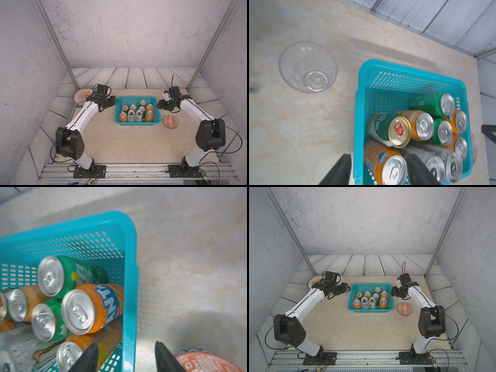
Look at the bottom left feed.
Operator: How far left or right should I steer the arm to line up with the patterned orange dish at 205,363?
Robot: Probably 10.3 centimetres right.
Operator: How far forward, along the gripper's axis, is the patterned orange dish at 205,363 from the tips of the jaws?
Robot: Estimated 1.7 centimetres.
